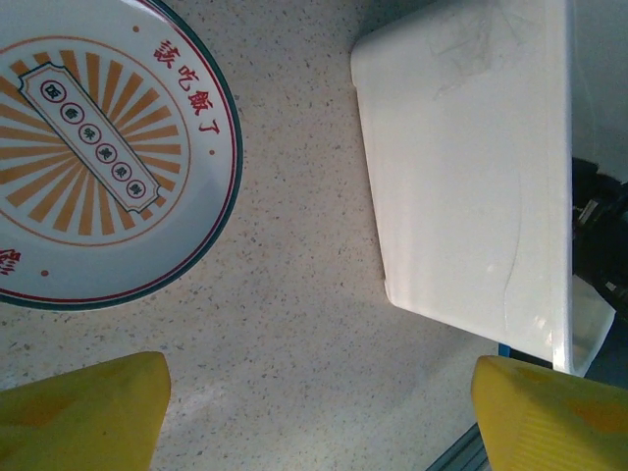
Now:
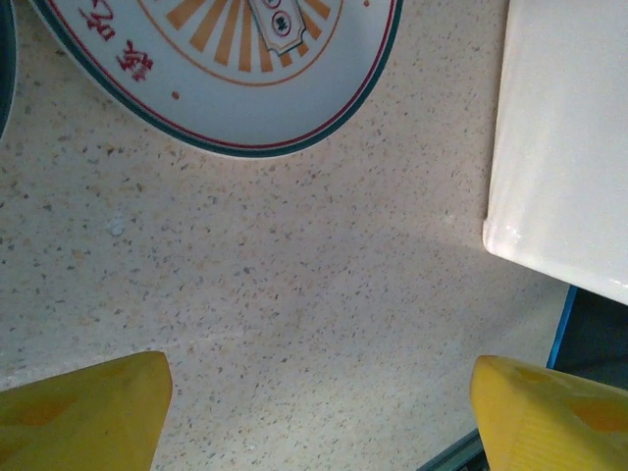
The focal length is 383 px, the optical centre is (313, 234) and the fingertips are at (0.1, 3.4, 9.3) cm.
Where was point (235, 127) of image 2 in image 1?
[105, 281]
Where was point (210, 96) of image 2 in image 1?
[78, 263]
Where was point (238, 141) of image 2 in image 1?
[112, 292]
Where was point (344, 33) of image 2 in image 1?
[197, 178]
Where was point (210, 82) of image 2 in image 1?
[77, 253]
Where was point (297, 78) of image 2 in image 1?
[160, 224]
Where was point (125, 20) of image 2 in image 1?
out of view
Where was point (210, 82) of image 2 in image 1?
[76, 252]
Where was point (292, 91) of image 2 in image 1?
[157, 236]
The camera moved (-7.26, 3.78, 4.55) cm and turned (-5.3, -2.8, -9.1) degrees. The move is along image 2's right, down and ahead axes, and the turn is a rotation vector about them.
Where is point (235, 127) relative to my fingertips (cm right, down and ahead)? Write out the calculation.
Match in image 1: (105, 281)
Lens distortion: small
Without the rotation = (105, 281) rotated by (5.3, 2.8, 9.1) degrees = (127, 214)
Shift in x = 127 - 235 = -108 px
Pixels from centre = 127 - 313 = -186 px
Depth = (focal length · move right - pixels from centre · move ahead) / shift = (383 · (-7.26) - (-186) · 4.55) / (-108) = (-2780.58 - (-846.3)) / (-108) = -1934.28 / (-108) = 17.9 cm
Right of the camera = (x - centre x) · depth / focal length = (235 - 313) · 17.9 / 383 = -3.6 cm
Down from the camera = (y - centre y) · depth / focal length = (127 - 234) · 17.9 / 383 = -5.0 cm
From the fingertips = (right, down, depth) - fingertips = (-3.6, -5.0, 17.9) - (0.1, 3.4, 9.3) = (-3.7, -8.4, 8.6) cm
Would the fingertips close on that exact spot? no
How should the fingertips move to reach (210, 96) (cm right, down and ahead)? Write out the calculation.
Match in image 1: (78, 263)
Lens distortion: small
Without the rotation = (78, 263) rotated by (5.3, 2.8, 9.1) degrees = (104, 192)
Shift in x = 104 - 210 = -106 px
Pixels from centre = 104 - 313 = -209 px
Depth = (focal length · move right - pixels from centre · move ahead) / shift = (383 · (-7.26) - (-209) · 4.55) / (-106) = (-2780.58 - (-950.95)) / (-106) = -1829.63 / (-106) = 17.3 cm
Right of the camera = (x - centre x) · depth / focal length = (210 - 313) · 17.3 / 383 = -4.7 cm
Down from the camera = (y - centre y) · depth / focal length = (96 - 234) · 17.3 / 383 = -6.2 cm
From the fingertips = (right, down, depth) - fingertips = (-4.7, -6.2, 17.3) - (0.1, 3.4, 9.3) = (-4.8, -9.6, 8.0) cm
Would the fingertips close on that exact spot? no
